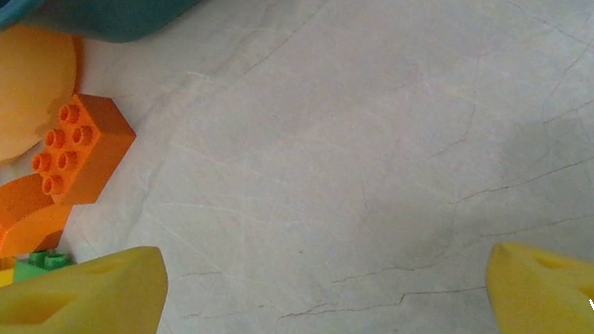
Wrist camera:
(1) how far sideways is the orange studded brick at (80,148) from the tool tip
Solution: 11.5 cm left.
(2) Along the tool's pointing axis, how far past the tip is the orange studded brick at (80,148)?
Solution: About 9.2 cm.
